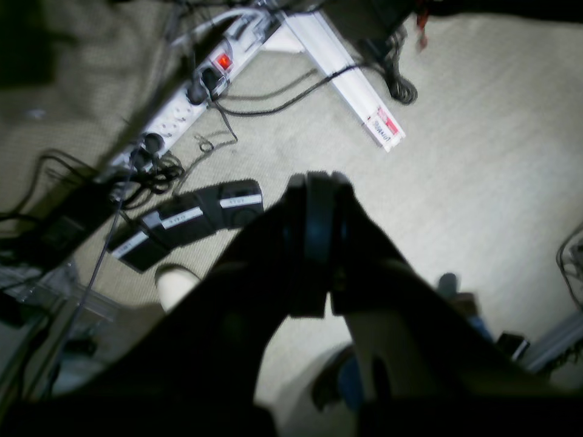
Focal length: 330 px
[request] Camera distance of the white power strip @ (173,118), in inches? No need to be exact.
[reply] 25
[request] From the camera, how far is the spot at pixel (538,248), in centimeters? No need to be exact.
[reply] 108
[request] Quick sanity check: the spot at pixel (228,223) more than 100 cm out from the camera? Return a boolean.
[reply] false
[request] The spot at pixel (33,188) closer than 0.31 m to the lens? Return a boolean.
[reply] false
